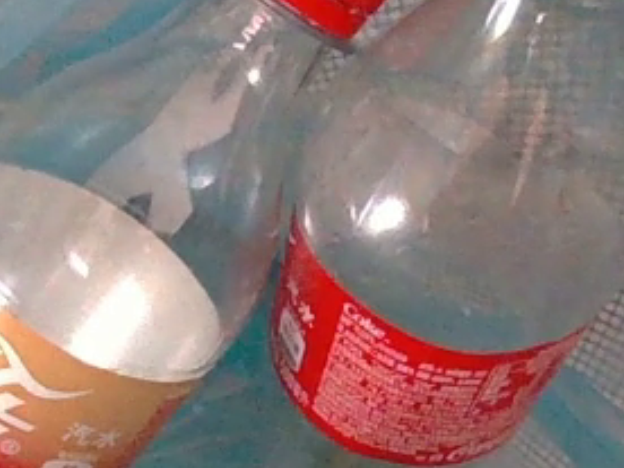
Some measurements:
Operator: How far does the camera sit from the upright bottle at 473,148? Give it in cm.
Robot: Roughly 14.4 centimeters from the viewpoint.
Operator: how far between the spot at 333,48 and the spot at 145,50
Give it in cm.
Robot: ~3.3 centimeters
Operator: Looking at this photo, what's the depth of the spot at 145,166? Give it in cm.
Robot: The spot at 145,166 sits about 15.7 centimeters away.
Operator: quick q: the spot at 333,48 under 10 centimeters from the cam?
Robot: No
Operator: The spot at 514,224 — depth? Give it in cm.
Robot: Close to 14.6 centimeters.
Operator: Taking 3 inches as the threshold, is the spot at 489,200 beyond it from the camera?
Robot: Yes
